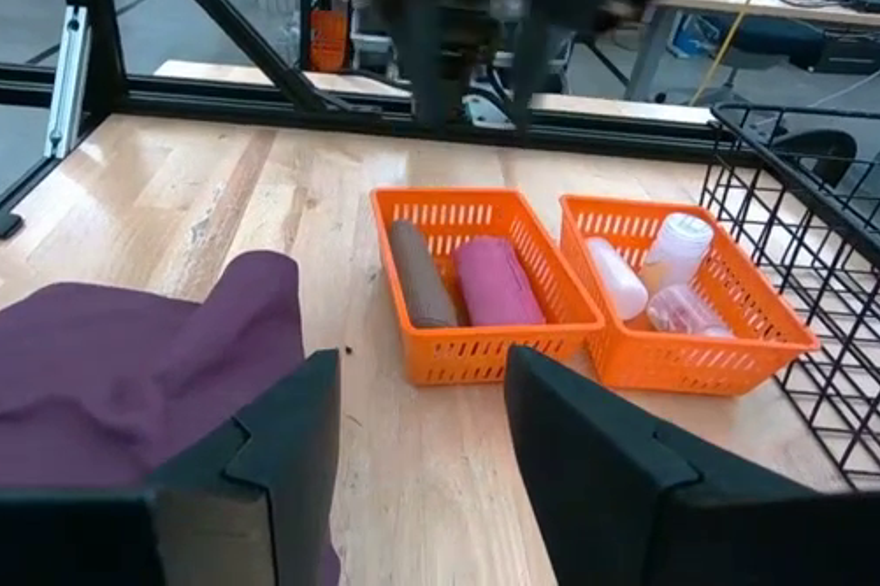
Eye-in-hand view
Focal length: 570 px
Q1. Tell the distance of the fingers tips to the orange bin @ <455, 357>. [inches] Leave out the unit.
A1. 8.2

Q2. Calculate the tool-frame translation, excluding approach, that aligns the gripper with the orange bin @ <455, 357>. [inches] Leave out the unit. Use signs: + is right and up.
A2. 1.5, -3.8

